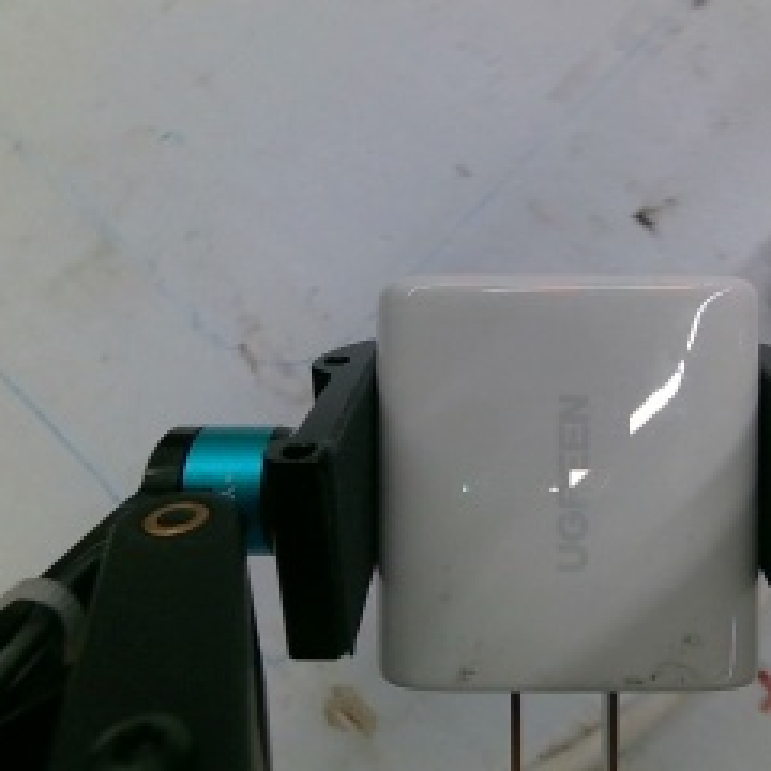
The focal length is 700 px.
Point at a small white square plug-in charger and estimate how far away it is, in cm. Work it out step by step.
Location: (602, 570)
Opposite edges: (383, 483), (753, 483)
Size in the image = 753 - 383 = 370 px
Physical size ≈ 4.7 cm
Distance = focal length * physical size / size in the image = 700 * 4.7 / 370 = 8.9 cm
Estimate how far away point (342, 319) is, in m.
0.209
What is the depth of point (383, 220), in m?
0.215
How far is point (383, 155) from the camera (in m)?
0.220
